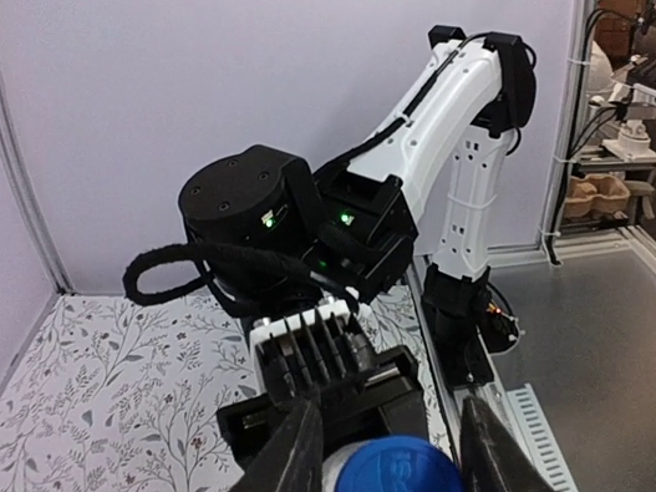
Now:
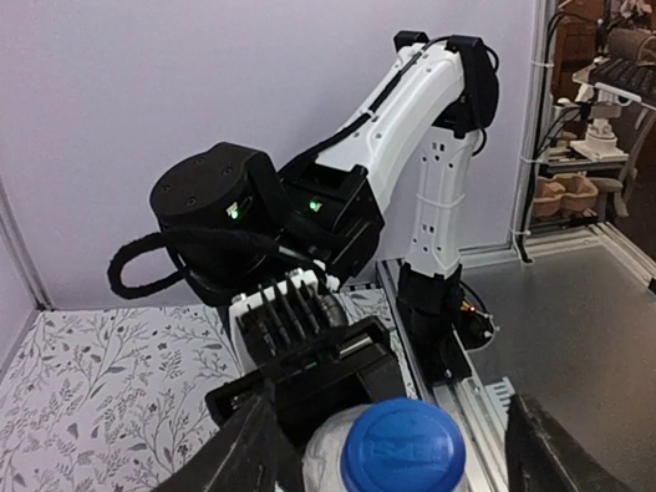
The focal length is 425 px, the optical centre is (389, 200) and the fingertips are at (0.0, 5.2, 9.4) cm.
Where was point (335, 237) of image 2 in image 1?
[369, 251]
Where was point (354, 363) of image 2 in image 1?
[377, 395]
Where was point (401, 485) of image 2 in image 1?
out of view
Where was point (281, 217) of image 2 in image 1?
[316, 227]
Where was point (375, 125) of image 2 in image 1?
[410, 130]
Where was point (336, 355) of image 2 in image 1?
[360, 389]
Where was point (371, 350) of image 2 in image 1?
[397, 384]
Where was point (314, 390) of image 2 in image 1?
[334, 419]
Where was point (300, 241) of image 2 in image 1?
[334, 253]
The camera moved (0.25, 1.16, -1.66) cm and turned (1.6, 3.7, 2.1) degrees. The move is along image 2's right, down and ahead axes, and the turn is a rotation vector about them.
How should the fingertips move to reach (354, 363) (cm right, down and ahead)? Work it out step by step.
Match in image 1: (377, 395)
Lens distortion: too large to triangulate
Depth by eye: about 18.7 cm
Right of the camera: about -1.6 cm
Down from the camera: about 7.5 cm
Offset = (right, down, depth) - fingertips = (-1.6, 7.5, 18.7) - (0.0, 5.2, 9.4) = (-1.6, 2.3, 9.3) cm
Between the fingers? no
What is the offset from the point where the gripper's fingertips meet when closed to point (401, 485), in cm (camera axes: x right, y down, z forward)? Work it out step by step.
Match in image 1: out of view, so can't triangulate
Depth by eye: about 8.0 cm
Right of the camera: about 0.3 cm
Down from the camera: about 6.3 cm
Offset = (right, down, depth) - fingertips = (0.3, 6.3, 8.0) - (0.0, 5.2, 9.4) = (0.3, 1.1, -1.4) cm
Between the fingers? yes
